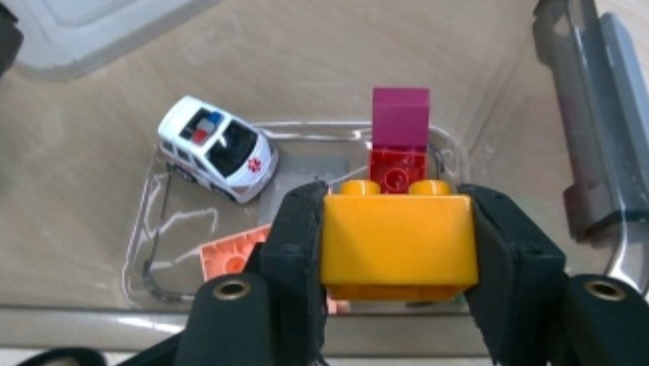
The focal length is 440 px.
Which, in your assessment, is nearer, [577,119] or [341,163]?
[577,119]

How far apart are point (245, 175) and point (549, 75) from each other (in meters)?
0.160

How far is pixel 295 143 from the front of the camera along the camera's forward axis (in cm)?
27.7

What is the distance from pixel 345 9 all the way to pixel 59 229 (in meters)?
0.241

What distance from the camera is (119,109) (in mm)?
305

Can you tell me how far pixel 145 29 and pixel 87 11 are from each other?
50 mm

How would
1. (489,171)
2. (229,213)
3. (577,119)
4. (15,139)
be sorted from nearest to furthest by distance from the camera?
(577,119) < (489,171) < (229,213) < (15,139)

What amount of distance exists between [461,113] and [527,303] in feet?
0.737

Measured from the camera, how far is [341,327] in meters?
0.099

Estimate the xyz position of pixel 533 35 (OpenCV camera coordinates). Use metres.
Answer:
(0.083, -0.059, 0.168)

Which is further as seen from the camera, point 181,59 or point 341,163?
point 181,59

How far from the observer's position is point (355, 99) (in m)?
0.289

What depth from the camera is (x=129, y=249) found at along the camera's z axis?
261 mm

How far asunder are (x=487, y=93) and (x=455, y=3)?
12.9cm

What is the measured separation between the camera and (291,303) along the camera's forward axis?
0.231 ft

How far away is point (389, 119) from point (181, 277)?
0.481 ft

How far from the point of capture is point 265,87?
0.300 m

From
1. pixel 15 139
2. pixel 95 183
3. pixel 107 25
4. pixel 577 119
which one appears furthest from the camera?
pixel 107 25

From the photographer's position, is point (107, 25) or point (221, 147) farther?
point (107, 25)

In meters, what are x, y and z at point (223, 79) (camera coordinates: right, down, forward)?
(-0.069, -0.072, 0.307)

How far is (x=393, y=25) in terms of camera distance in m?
0.314

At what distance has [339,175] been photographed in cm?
26.4

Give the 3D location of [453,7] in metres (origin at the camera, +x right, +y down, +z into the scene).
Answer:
(0.095, -0.130, 0.315)
